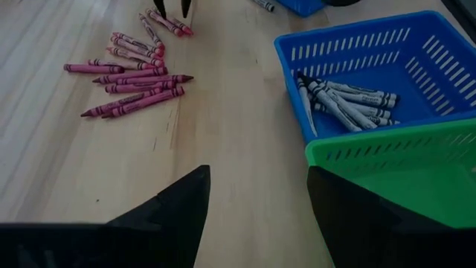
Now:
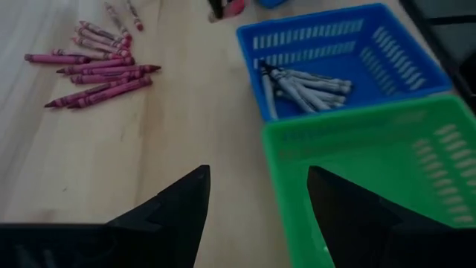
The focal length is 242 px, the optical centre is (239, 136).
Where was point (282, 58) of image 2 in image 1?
[320, 69]
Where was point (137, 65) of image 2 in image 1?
[170, 74]
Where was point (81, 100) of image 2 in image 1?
[115, 110]
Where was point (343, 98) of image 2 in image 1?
[387, 113]
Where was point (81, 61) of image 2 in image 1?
[116, 71]
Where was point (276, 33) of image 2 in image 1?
[314, 44]
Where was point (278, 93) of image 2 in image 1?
[316, 106]
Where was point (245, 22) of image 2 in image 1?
[282, 32]
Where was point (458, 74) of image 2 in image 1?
out of view
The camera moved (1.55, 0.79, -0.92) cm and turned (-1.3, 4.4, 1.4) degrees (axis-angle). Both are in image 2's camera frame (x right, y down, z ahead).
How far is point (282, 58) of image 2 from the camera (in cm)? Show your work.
In image 1: (320, 69)
Lens distortion: small
Corrected for the turn = (320, 69) rotated by (1.3, -4.4, -1.4) degrees = (299, 63)
Parallax in x = 299 - 282 = 17 px
Pixels from centre = 299 - 239 = 60 px
Depth = (focal length · move right - pixels from centre · move ahead) / parallax = (242 · 1.55 - 60 · (-0.92)) / 17 = (375.1 - (-55.2)) / 17 = 430.3 / 17 = 25.3 cm
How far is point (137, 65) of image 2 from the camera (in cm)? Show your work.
In image 1: (170, 74)
Lens distortion: small
Corrected for the turn = (170, 74) rotated by (1.3, -4.4, -1.4) degrees = (147, 68)
Parallax in x = 147 - 137 = 10 px
Pixels from centre = 147 - 239 = -92 px
Depth = (focal length · move right - pixels from centre · move ahead) / parallax = (242 · 1.55 - (-92) · (-0.92)) / 10 = (375.1 - 84.64) / 10 = 290.46 / 10 = 29.0 cm
